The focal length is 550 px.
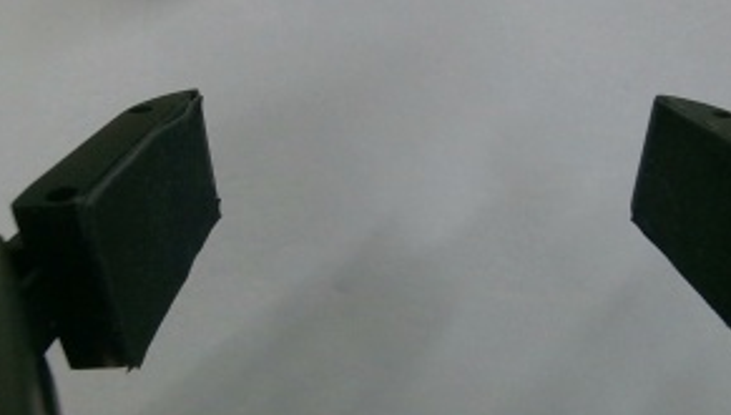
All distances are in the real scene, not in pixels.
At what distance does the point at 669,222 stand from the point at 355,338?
74 millimetres

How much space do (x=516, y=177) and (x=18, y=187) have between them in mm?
138

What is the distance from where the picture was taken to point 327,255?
0.141 m

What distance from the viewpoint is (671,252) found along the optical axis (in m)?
0.092

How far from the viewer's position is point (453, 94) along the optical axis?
0.525 ft

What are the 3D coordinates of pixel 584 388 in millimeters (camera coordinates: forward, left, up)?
(124, -50, -41)

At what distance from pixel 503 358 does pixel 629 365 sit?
29 mm

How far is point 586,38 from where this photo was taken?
0.168 metres

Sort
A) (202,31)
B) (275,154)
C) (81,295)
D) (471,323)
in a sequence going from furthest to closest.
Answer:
(202,31) → (275,154) → (471,323) → (81,295)

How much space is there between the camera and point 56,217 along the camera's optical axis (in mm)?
69

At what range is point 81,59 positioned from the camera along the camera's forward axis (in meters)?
0.175

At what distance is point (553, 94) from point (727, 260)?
90 millimetres

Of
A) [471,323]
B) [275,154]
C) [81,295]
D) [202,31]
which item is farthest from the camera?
[202,31]

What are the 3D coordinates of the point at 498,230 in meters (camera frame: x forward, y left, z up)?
(0.142, -0.035, -0.006)

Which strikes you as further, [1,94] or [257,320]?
[1,94]

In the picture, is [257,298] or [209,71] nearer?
[257,298]

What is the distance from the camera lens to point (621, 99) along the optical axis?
0.157 m

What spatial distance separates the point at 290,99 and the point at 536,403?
106mm

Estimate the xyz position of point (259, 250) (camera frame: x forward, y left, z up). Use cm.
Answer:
(14.3, 2.7, -1.1)

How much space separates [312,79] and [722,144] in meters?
0.116

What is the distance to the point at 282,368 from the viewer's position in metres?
0.130

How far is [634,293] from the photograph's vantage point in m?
0.133

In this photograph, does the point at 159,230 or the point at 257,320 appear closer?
the point at 159,230
